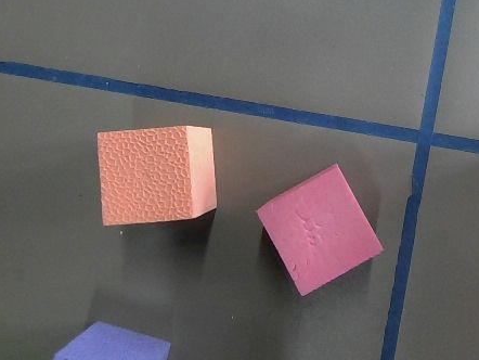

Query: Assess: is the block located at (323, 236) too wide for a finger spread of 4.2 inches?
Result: No.
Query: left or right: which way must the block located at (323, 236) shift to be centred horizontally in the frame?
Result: left
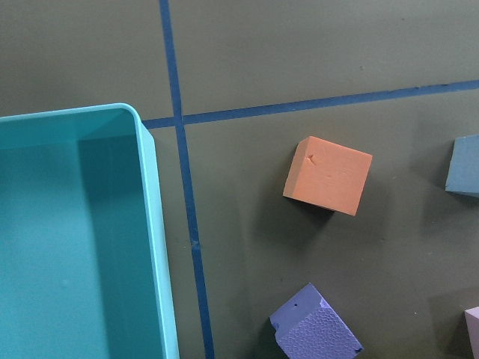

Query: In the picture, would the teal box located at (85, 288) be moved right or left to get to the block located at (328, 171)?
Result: right
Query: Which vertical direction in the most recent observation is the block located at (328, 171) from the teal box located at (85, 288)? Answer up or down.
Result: up
